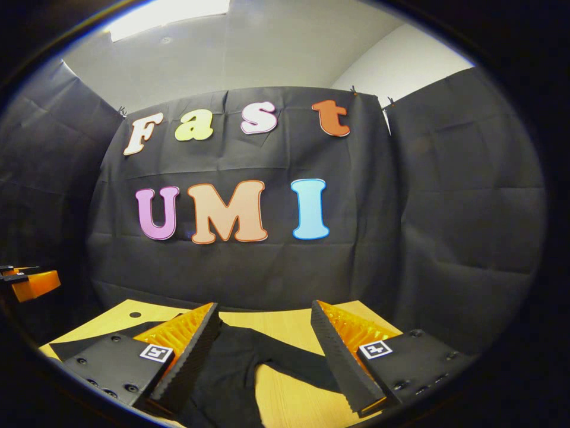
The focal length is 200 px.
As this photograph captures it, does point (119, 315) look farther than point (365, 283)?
No

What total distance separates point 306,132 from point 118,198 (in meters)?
1.09

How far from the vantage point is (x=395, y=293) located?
0.90m

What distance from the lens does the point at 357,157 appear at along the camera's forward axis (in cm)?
92.7

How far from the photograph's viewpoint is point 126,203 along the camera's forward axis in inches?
31.26

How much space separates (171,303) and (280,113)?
1256mm

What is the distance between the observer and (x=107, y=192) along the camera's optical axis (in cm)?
76.4

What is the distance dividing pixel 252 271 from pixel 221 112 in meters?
0.96

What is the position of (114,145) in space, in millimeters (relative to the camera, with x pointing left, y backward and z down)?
(1025, -796, -539)

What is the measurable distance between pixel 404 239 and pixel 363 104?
94.1cm

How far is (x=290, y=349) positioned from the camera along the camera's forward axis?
1.395 feet

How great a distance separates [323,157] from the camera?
0.91 metres

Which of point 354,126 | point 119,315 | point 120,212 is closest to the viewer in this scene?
point 119,315

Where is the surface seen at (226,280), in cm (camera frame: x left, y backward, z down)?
(25.6, -79.7, 33.6)

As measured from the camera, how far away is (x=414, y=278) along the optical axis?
0.83m

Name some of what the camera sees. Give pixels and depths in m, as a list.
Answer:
- garment sleeve (293, 362): 0.364 m

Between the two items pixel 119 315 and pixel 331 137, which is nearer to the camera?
pixel 119 315

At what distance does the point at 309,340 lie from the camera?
47.9 cm
